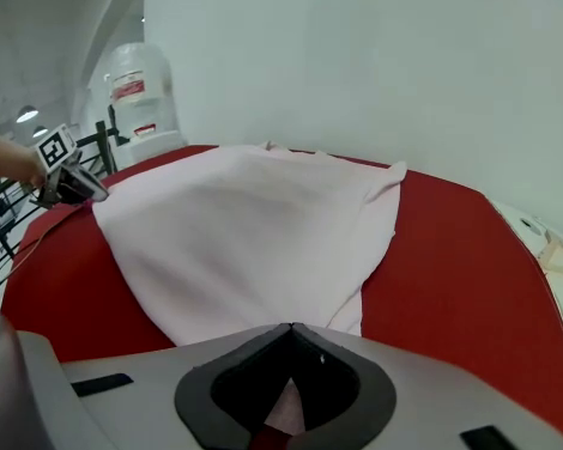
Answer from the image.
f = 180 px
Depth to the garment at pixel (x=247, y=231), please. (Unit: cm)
It's roughly 16.8cm from the lens.
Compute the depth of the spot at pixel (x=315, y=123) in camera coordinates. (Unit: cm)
Looks like 50.7cm.
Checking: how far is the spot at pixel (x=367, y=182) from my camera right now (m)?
It's 0.287m away.
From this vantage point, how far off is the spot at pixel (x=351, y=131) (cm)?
It's 46.2cm away.
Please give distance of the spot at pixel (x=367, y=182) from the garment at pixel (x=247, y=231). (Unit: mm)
It's about 227mm.
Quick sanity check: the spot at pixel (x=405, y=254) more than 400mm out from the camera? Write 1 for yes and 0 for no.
0
